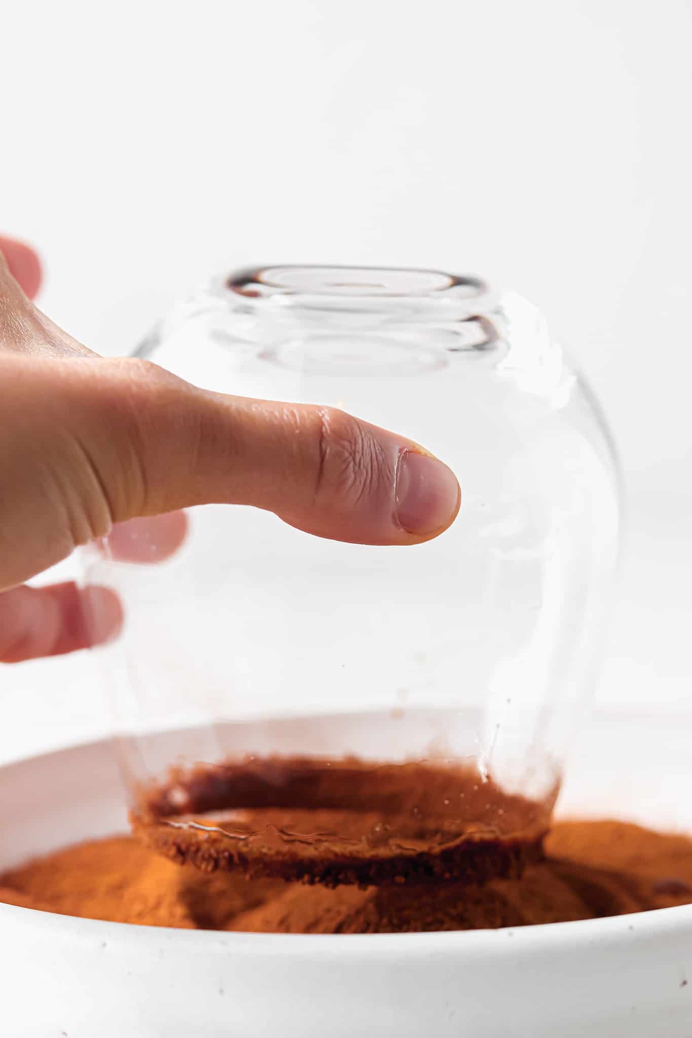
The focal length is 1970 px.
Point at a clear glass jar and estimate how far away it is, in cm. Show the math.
Pixel: (370, 616)
Opposite edges: (296, 877), (458, 279)
Size in the image = sqrt((458 - 296)**2 + (877 - 279)**2) = 620 px
Actual size ~ 10.6 cm
Distance = focal length * actual size / size in the image = 1970 * 10.6 / 620 = 33.7 cm
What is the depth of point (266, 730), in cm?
33.5
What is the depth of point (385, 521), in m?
0.299
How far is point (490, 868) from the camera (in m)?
0.335
